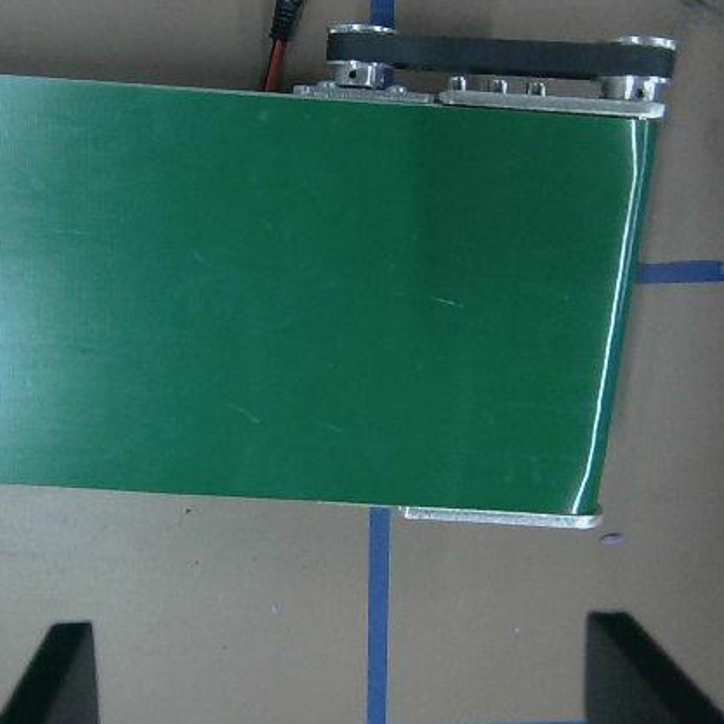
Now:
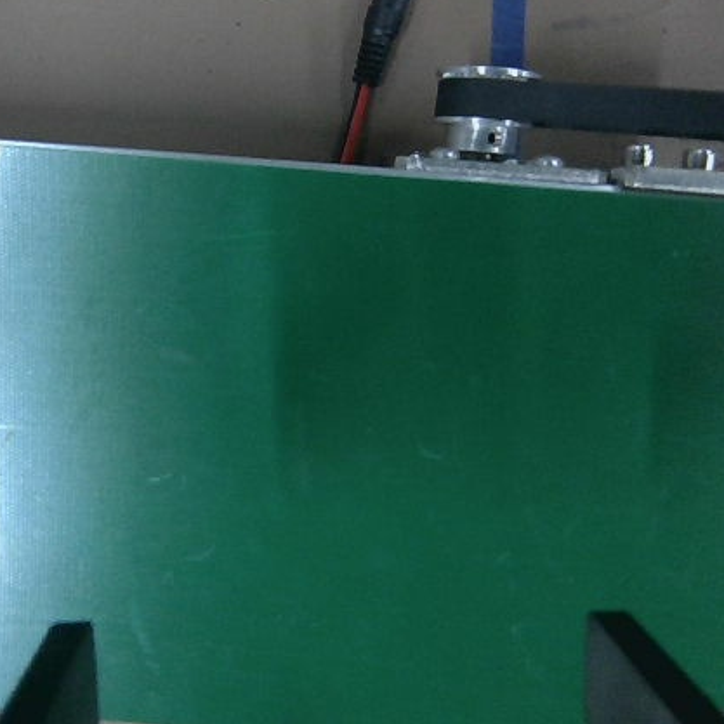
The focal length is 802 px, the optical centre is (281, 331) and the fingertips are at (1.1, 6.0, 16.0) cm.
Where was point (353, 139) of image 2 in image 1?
[271, 78]
